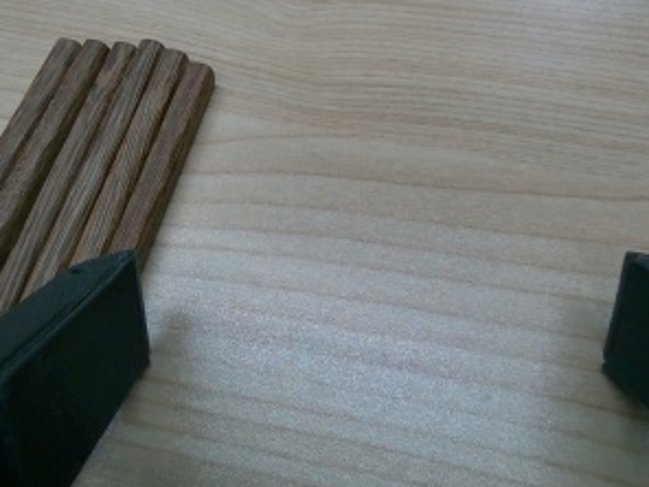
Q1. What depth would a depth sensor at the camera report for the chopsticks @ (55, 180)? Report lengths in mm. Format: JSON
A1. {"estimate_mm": 109}

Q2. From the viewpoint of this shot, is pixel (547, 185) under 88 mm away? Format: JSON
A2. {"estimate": false}

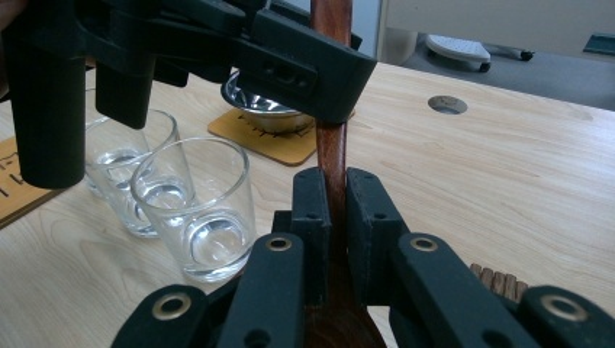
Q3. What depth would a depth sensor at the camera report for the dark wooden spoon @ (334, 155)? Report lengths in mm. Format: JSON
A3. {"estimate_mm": 93}

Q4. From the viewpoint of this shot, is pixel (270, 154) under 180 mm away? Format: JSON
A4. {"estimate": false}

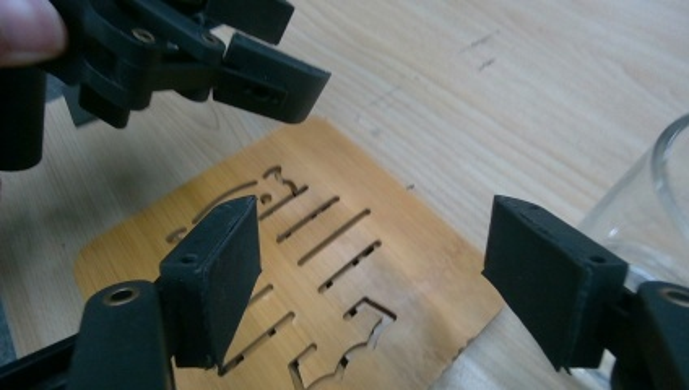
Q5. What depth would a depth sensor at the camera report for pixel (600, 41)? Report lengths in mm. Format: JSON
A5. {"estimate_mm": 252}

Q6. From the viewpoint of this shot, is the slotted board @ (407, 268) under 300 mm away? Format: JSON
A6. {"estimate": true}

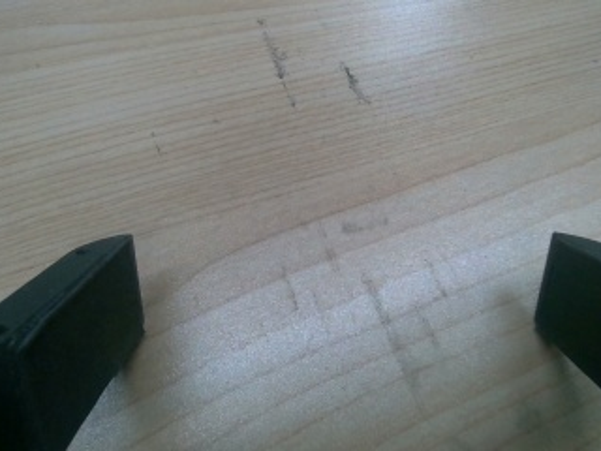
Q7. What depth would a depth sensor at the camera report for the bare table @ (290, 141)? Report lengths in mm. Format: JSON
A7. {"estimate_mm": 121}

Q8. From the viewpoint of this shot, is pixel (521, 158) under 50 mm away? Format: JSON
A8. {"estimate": false}

